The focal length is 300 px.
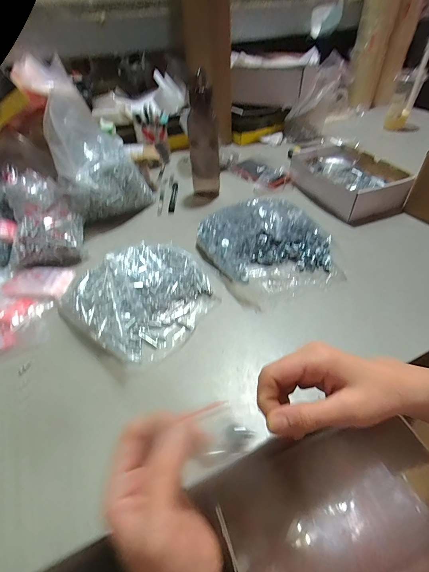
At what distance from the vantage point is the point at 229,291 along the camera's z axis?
49.2cm

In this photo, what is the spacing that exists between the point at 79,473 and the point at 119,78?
1120mm

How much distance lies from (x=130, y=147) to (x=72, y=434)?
0.617 metres

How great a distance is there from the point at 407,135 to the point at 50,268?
127.1cm

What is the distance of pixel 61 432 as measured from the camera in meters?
0.358

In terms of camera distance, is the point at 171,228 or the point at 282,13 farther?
the point at 282,13

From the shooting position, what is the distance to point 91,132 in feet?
1.974

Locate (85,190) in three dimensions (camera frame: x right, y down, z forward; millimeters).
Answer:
(-257, -191, 589)

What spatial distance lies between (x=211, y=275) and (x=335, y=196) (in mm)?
348

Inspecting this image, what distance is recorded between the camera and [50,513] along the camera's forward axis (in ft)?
0.979

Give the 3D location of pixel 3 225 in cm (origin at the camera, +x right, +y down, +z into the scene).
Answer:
(-40.4, -11.6, 56.5)

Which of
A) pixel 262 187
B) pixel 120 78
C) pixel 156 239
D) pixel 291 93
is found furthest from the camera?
pixel 120 78

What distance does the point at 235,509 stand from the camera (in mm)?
413

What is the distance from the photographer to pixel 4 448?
0.343 metres

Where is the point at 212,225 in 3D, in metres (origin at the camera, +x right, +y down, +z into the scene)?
(-0.004, -0.114, 0.556)

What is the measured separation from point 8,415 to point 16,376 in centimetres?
5.0

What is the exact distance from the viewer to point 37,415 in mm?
368

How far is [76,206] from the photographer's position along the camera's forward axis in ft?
2.041

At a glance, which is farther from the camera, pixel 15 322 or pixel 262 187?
pixel 262 187

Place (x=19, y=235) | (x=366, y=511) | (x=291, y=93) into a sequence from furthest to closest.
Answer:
1. (x=291, y=93)
2. (x=19, y=235)
3. (x=366, y=511)

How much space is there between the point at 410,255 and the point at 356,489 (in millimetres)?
428

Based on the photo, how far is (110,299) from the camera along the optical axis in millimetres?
437
